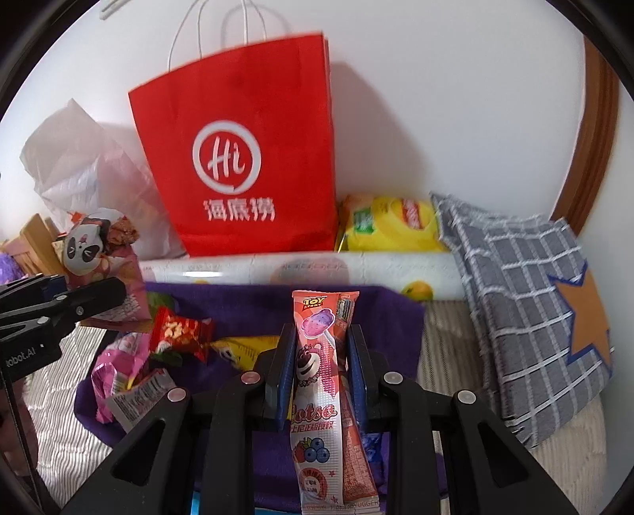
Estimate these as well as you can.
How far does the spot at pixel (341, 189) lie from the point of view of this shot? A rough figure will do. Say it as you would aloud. Thirty-six centimetres
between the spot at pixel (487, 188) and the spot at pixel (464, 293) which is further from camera The spot at pixel (487, 188)
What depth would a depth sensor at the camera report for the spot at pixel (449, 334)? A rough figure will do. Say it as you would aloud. Twenty-four centimetres
